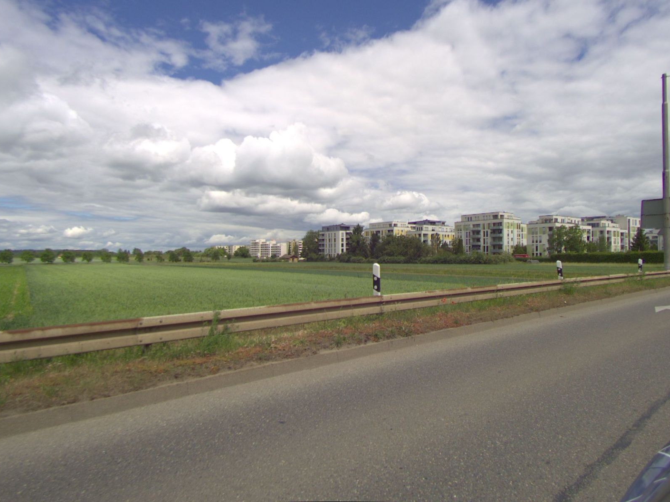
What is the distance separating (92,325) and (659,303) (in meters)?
15.8

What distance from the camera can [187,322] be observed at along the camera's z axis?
1243cm

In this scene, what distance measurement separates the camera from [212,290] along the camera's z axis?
2508 centimetres

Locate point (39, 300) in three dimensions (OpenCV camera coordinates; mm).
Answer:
(-15215, 2430, 21545)

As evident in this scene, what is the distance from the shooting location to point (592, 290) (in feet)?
40.1

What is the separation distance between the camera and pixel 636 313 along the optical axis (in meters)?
9.83

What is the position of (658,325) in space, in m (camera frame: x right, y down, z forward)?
(6.51, 1.45, 8.35)

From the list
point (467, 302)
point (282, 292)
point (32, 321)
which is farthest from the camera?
point (282, 292)

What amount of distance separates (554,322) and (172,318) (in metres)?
10.2

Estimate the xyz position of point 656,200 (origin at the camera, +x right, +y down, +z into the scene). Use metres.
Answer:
(16.87, -2.57, 21.66)

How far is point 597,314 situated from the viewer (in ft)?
32.1

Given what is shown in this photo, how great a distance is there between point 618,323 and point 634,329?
32.4 inches

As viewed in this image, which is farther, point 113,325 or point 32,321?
point 32,321

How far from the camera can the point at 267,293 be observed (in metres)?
22.5

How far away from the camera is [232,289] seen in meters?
24.6

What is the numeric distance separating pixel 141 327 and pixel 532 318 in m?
10.1

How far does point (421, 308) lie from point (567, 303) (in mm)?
4590

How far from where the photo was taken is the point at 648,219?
72.2 feet

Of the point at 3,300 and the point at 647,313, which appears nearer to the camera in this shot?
the point at 647,313

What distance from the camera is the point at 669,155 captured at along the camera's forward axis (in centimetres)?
2084

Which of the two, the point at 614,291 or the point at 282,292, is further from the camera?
the point at 282,292

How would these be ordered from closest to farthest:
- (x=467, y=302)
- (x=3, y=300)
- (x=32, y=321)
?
1. (x=467, y=302)
2. (x=32, y=321)
3. (x=3, y=300)

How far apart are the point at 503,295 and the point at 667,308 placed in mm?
4898
